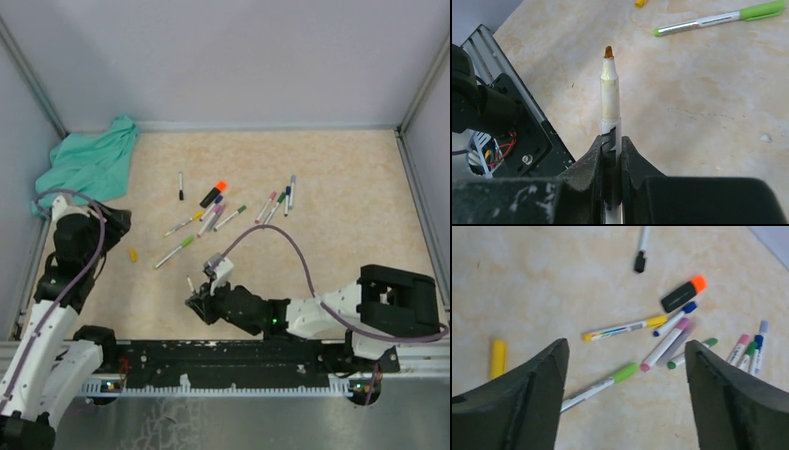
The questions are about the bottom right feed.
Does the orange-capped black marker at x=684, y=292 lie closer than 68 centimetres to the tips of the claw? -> yes
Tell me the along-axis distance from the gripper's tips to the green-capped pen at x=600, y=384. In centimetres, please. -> 7.2 centimetres
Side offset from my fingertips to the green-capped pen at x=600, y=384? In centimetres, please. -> left: 3.2 centimetres
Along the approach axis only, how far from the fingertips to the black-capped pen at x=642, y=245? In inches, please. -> 10.8 inches
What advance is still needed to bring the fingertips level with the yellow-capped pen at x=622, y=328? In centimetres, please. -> 14.5 centimetres
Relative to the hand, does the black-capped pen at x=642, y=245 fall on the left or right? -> right
